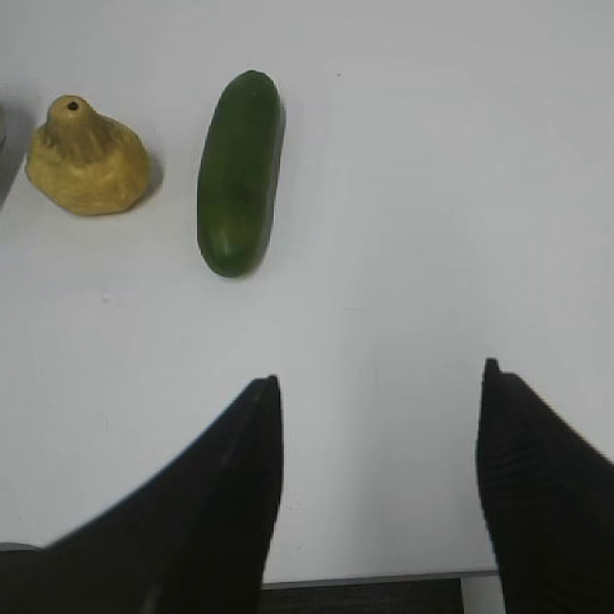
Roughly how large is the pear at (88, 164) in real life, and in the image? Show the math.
True size ≈ 6.6 cm
Edges: (61, 207), (116, 120)
Apparent size = √((116 − 61)² + (207 − 120)²) = 103 px
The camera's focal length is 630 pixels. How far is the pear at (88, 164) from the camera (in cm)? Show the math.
Depth = focal length × true size ÷ apparent size = 630 × 6.6 ÷ 103 = 40.4 cm
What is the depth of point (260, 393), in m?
0.106
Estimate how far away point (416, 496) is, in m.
0.331
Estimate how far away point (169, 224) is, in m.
0.431
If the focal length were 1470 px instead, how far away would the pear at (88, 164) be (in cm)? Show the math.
Depth = focal length × true size ÷ apparent size = 1470 × 6.6 ÷ 103 = 94.2 cm
